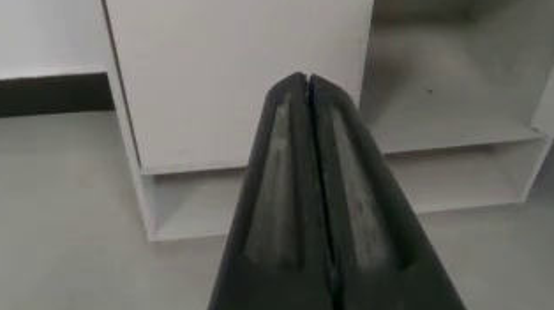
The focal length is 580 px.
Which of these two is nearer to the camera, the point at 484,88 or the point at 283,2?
the point at 283,2

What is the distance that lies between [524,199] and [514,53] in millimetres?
183

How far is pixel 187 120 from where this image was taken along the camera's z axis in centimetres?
55.1

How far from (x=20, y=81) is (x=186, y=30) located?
0.41 metres

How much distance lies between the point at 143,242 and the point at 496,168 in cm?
45.4

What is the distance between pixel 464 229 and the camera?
71.4cm

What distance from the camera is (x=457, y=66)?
721 millimetres

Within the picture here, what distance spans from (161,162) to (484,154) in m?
0.43

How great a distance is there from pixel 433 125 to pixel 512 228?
0.18 metres

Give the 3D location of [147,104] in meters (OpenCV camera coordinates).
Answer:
(-0.120, -0.047, 0.530)

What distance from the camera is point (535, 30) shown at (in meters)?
0.63

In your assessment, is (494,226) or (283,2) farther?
(494,226)

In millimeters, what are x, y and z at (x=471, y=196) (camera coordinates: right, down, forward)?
(242, 51, 726)

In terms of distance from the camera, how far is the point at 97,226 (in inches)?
27.00

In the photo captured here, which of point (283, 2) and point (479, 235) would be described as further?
point (479, 235)

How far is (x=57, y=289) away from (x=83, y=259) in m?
0.04

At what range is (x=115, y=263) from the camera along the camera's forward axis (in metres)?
0.65

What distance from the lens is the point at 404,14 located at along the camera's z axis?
783mm

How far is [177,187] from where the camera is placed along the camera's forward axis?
71.3 centimetres

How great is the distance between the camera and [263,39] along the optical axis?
0.51m

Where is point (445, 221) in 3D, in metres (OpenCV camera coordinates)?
(0.208, 0.081, 0.723)
